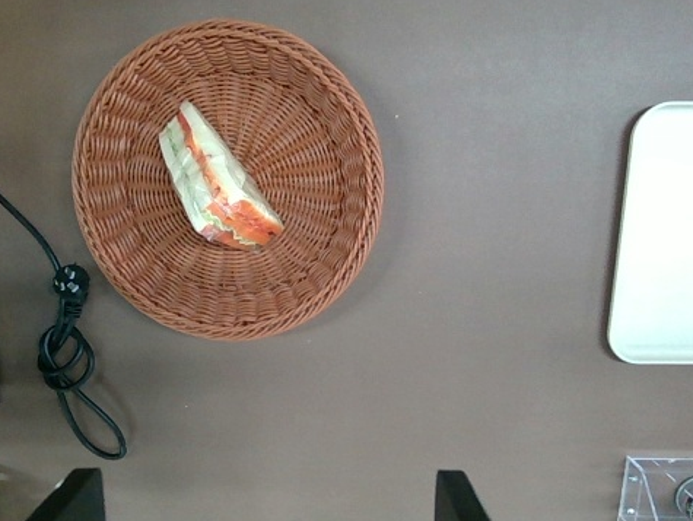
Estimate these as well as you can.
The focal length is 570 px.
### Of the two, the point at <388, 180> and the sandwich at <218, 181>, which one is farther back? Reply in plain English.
Farther: the point at <388, 180>

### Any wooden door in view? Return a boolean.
False

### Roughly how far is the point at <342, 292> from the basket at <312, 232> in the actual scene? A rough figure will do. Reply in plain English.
Around 0.07 metres, point to point.

